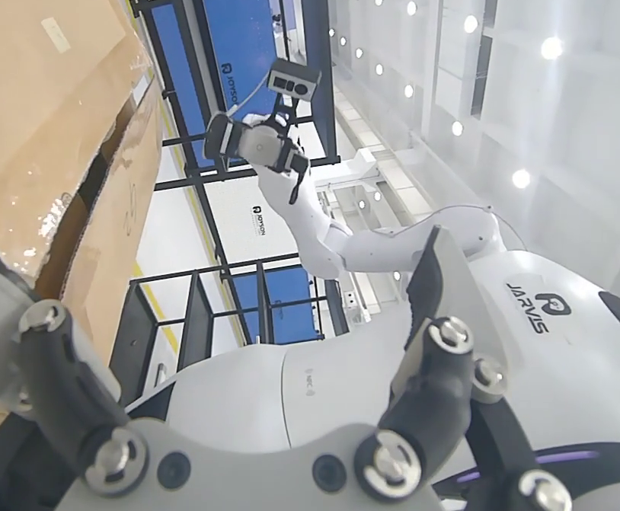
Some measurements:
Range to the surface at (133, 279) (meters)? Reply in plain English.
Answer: Along the camera's viewing axis, the surface at (133, 279) is 1.84 metres out.
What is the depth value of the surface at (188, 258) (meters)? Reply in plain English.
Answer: The estimated depth of the surface at (188, 258) from the camera is 2.95 metres.
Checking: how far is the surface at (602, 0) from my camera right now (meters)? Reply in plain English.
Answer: The distance between the camera and the surface at (602, 0) comes out to 3.79 metres.
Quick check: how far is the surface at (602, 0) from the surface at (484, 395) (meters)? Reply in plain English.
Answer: The distance separating the surface at (602, 0) and the surface at (484, 395) is roughly 5.52 metres.
